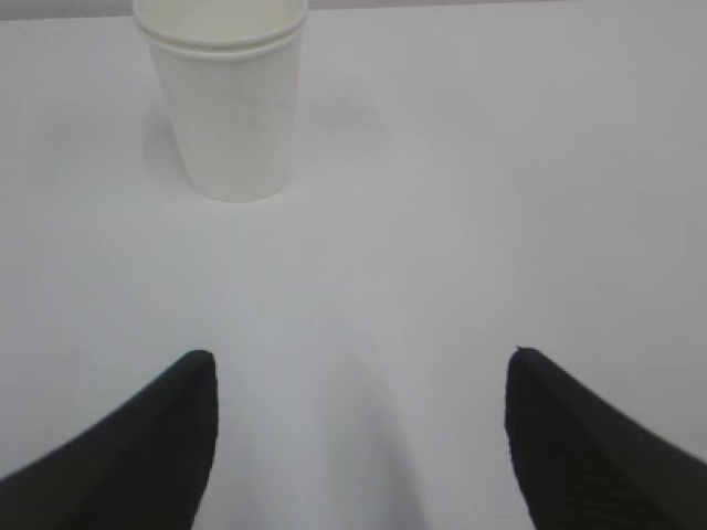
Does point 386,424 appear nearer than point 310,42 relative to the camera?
Yes

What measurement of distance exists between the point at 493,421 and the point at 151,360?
0.407 ft

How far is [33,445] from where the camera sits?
0.573 ft

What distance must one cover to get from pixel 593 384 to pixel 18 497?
7.50 inches

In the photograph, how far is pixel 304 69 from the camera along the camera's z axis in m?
0.365

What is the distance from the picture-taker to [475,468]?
178mm

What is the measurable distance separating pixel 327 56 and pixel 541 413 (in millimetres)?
328

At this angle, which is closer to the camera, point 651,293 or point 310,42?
point 651,293

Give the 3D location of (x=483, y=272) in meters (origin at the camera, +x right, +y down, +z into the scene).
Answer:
(0.058, 0.011, 0.241)

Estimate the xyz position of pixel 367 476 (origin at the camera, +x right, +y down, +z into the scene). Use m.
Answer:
(0.004, 0.073, 0.174)

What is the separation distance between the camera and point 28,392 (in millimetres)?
187

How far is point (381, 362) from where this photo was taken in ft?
0.672

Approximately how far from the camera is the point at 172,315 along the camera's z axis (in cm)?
21.4

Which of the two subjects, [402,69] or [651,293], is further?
[402,69]

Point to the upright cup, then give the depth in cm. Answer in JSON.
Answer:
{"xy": [229, 93], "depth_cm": 21.9}

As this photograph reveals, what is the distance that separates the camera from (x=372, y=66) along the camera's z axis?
37.2 cm

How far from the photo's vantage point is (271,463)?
17.5 cm

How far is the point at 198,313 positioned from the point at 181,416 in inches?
4.92
